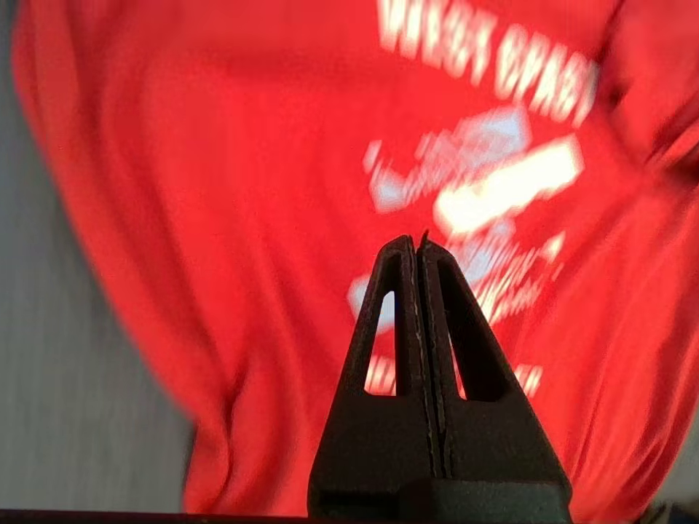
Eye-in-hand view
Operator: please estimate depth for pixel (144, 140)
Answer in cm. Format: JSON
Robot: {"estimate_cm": 16.5}
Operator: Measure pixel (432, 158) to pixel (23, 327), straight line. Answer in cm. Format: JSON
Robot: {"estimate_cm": 16.9}
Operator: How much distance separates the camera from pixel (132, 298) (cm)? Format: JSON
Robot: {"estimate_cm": 16.7}
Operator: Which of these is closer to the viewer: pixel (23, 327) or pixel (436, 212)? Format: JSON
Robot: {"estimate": "pixel (23, 327)"}
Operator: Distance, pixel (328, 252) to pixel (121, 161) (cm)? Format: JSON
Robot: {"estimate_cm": 8.2}
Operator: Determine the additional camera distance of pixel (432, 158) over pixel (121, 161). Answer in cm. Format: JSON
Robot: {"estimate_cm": 5.1}
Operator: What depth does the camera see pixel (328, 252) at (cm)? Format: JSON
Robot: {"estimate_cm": 19.9}
